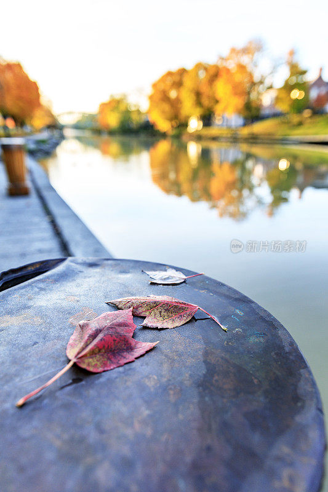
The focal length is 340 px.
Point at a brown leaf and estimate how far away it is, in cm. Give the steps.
Position in the image: (101, 346)
Opposite edges: (16, 404), (134, 326)
Span in the image = sqrt((134 - 16)**2 + (404 - 326)**2) = 141 px
Actual span ~ 10.3 cm
Depth = focal length * actual span / span in the image = 340 * 10.3 / 141 = 24.8 cm
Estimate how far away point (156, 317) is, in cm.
28.0
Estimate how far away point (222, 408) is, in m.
0.23
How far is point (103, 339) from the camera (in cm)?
24.8
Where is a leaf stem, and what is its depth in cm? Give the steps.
Position in the image: (45, 385)
Opposite edges: (16, 406), (74, 361)
Span in the image = sqrt((74 - 16)**2 + (406 - 361)**2) = 73 px
Actual span ~ 4.9 cm
Depth = focal length * actual span / span in the image = 340 * 4.9 / 73 = 22.8 cm
